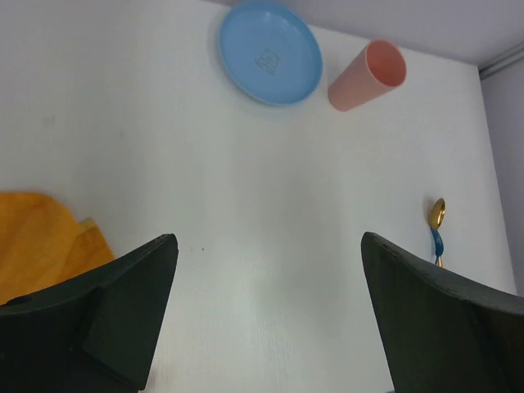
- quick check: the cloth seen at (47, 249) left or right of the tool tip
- Left
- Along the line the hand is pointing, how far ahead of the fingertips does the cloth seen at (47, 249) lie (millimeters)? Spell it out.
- One hundred six millimetres
